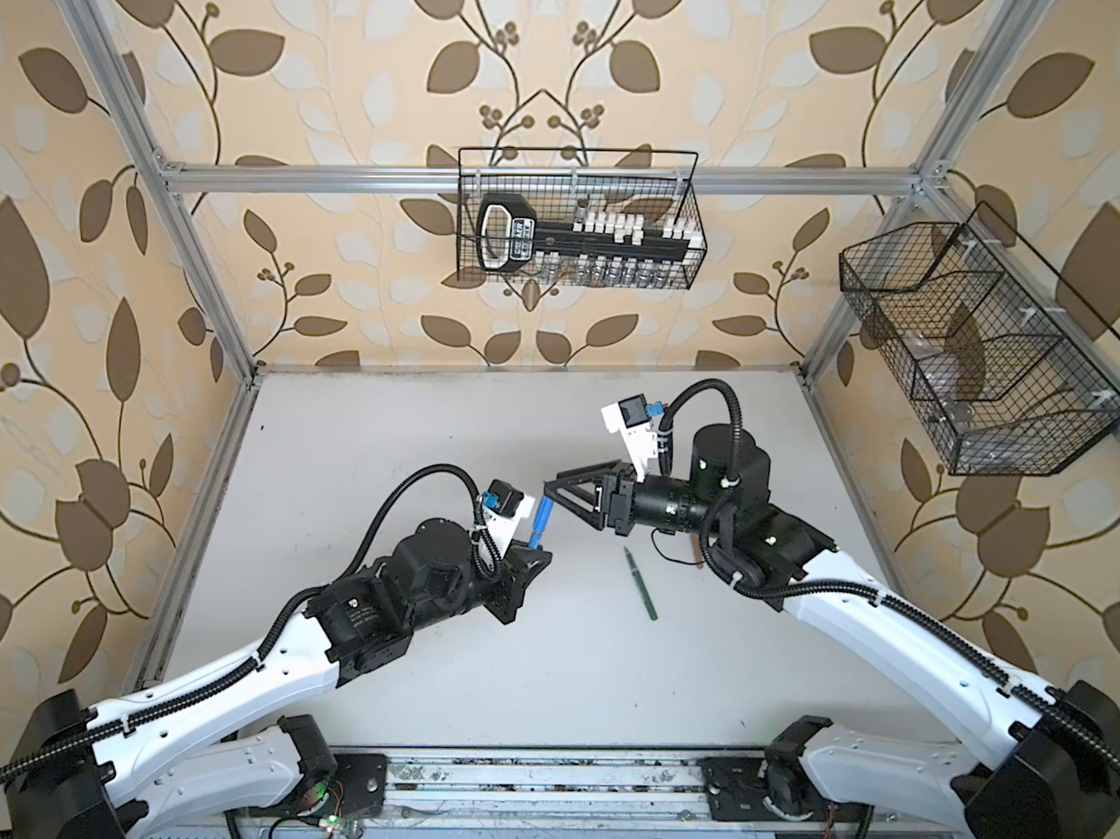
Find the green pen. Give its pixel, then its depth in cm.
(643, 594), 91.3 cm
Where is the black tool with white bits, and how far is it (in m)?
(617, 231), 0.832 m
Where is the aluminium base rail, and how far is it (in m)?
(432, 812), 0.740 m
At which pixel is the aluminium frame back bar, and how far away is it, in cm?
(645, 178), 91.5 cm
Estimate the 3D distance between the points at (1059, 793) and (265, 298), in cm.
119.5
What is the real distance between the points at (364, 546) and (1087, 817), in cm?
59.8
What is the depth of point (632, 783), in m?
0.76
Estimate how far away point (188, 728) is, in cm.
44.2
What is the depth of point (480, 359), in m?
1.24
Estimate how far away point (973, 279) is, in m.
0.80
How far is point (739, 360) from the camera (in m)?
1.25
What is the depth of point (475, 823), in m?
0.73
